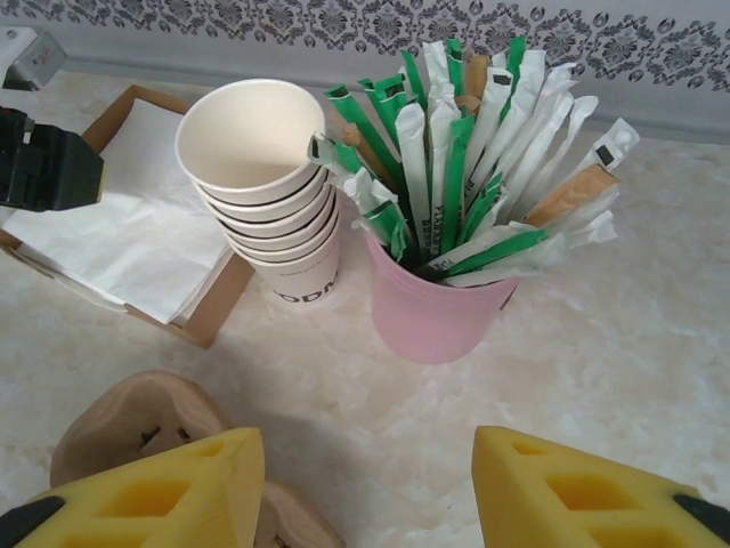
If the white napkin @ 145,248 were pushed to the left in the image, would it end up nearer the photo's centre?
No.
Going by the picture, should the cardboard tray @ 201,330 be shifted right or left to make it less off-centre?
Right.
